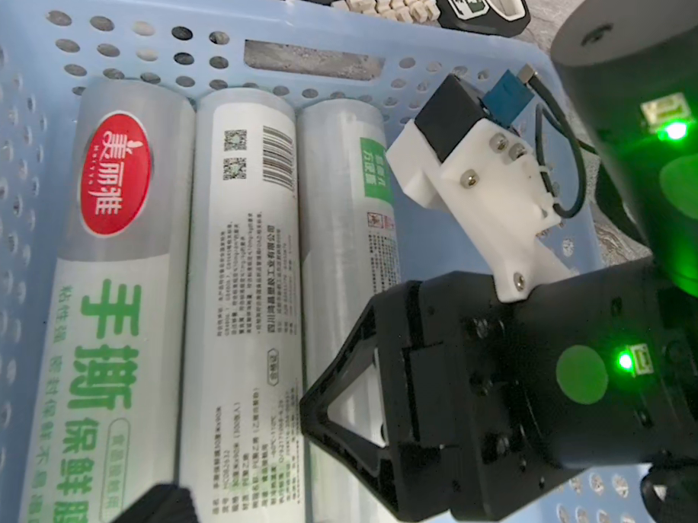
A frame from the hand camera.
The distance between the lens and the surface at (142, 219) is 0.234 m.
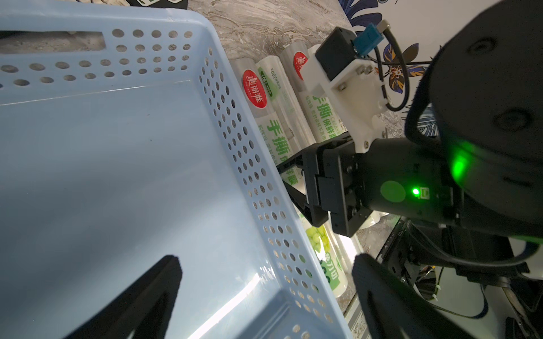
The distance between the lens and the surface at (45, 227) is 0.155 m.
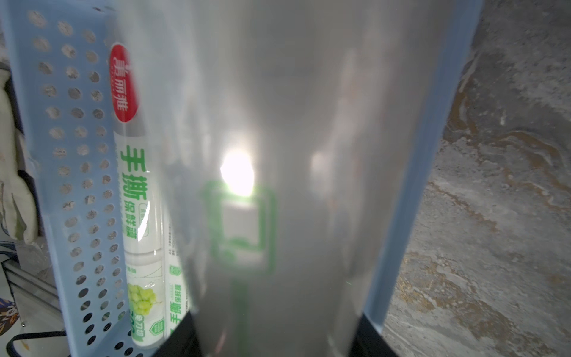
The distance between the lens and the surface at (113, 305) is 0.227 m.
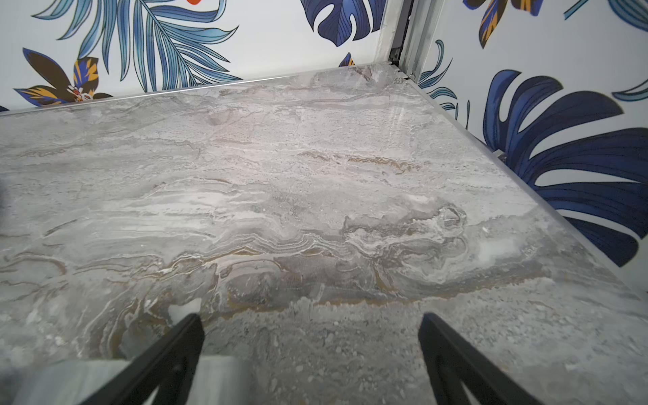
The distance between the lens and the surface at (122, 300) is 0.158 m.
